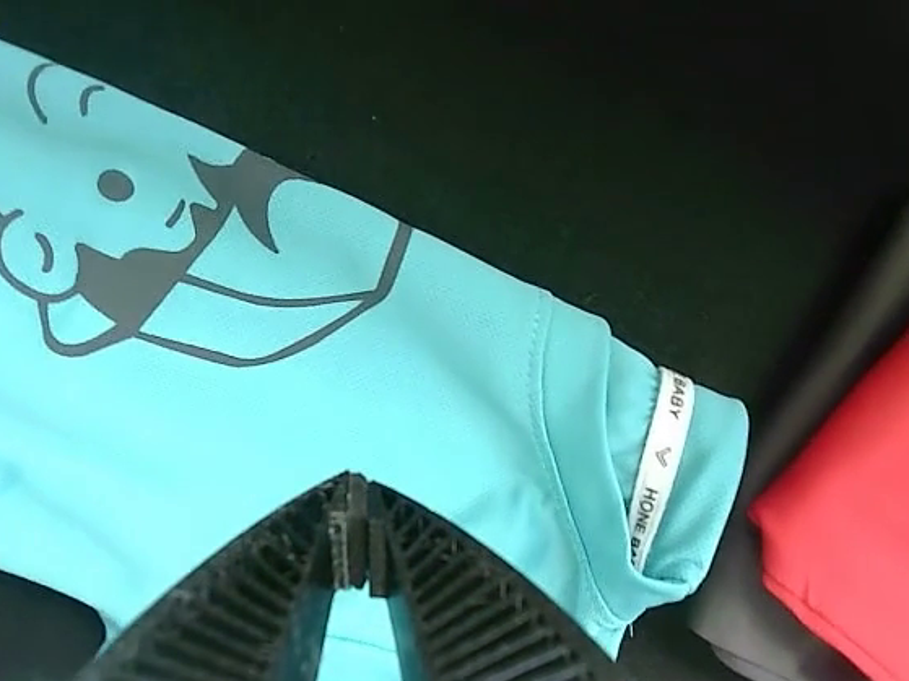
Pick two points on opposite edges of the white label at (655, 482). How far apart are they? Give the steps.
Real size ≈ 6.0 cm
Edge pixels: (637, 569), (679, 375)
Apparent size = √((679 − 637)² + (569 − 375)²) = 198 px
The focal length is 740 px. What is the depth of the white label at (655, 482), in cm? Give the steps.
Distance = focal length × real size ÷ apparent size = 740 × 6.0 ÷ 198 = 22.4 cm
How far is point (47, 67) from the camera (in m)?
0.224
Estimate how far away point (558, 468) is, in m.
0.232
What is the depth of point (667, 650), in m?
0.246
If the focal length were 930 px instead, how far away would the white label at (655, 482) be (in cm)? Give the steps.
Distance = focal length × real size ÷ apparent size = 930 × 6.0 ÷ 198 = 28.2 cm
